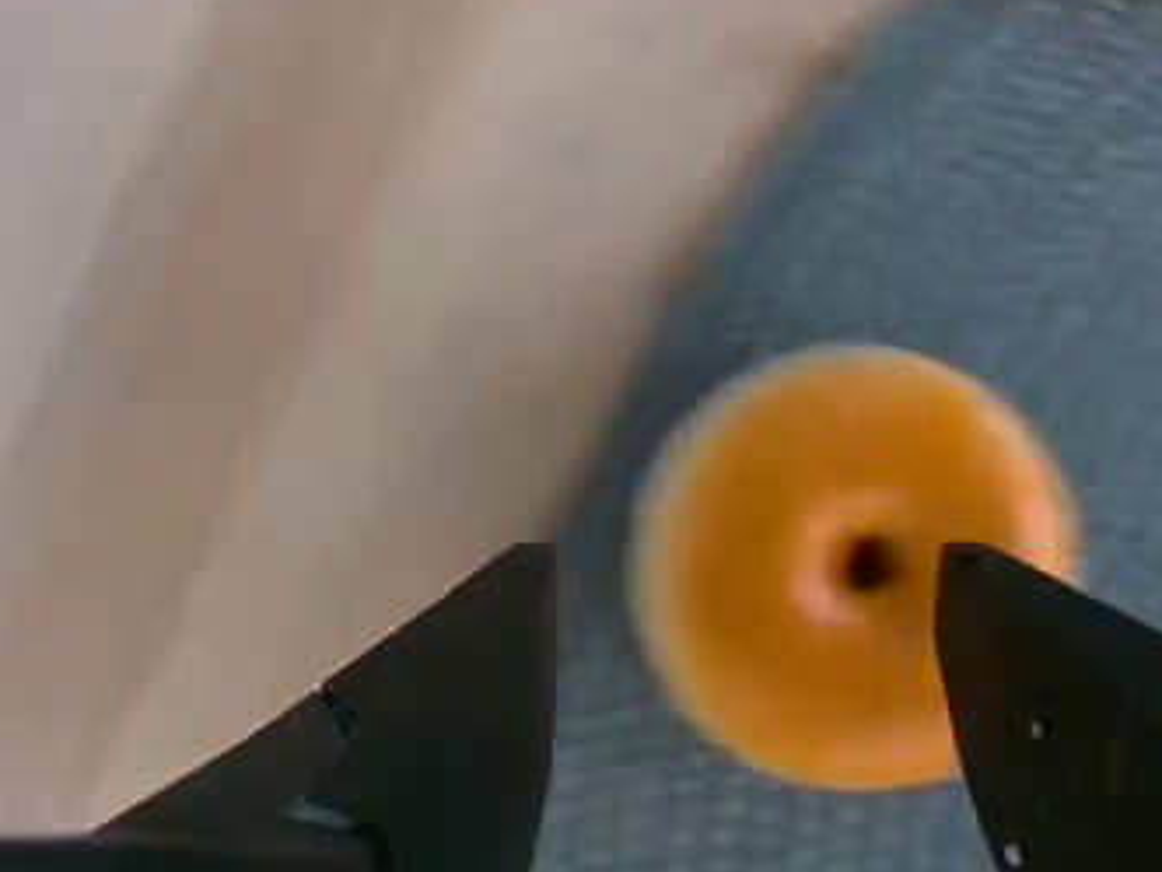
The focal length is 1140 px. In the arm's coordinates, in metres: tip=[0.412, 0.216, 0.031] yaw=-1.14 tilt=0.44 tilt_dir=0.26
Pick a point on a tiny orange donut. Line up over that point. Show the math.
Tiny orange donut: pixel (852, 565)
Where the gripper would land: (747, 590)
Offset right in the image ≈ 0.012 m
Offset up in the image ≈ 0.002 m
Image right, in the arm's axes = (cos(yaw), sin(yaw)) = (cos(-1.14), sin(-1.14)) = (0.418, -0.909)
Image up, in the arm's axes = (-sin(yaw), cos(yaw)) = (0.909, 0.418)
Move = offset right · image right + offset up · image up = 0.012 · (0.418, -0.909) + 0.002 · (0.909, 0.418) = (0.007, -0.010) m
Target = tip + move = (0.412, 0.216) + (0.007, -0.010) = (0.419, 0.206) m
Length of the move = √(0.007² + (-0.010)²) = 0.012 m
Lined up before the move (within 0.02 m)? 0.012 < 0.02, so yes
